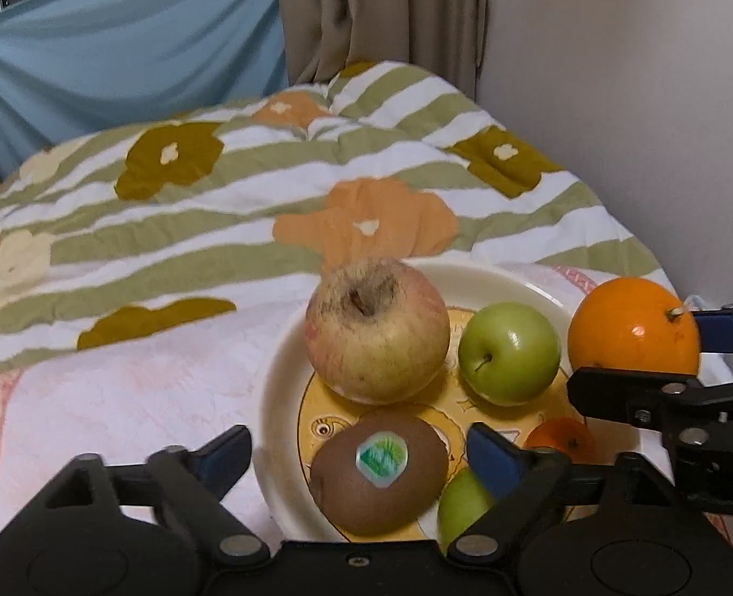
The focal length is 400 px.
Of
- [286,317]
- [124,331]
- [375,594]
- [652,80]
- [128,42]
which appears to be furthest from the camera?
[128,42]

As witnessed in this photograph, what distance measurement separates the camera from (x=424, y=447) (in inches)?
6.18

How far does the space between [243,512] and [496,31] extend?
52.93 inches

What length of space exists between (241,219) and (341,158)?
22.0 centimetres

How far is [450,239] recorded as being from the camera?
59.5 centimetres

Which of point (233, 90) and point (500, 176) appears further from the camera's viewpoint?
point (233, 90)

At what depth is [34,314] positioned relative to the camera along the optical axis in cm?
50.8

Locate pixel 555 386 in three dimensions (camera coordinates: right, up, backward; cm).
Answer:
(11.1, -4.9, -21.2)

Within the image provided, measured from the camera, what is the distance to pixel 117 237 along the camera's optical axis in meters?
0.593

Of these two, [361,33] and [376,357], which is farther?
[361,33]

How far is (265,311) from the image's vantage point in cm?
28.2

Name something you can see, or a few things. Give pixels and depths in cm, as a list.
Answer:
- plate (280,375): 19.7 cm

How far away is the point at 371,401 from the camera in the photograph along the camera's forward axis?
0.178 meters

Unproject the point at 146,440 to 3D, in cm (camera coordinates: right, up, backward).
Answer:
(-12.7, -7.9, -19.5)

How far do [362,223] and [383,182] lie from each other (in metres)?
0.107

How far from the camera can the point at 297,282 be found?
0.532 metres

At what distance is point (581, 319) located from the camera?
139mm

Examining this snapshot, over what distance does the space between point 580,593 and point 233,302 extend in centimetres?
51.0
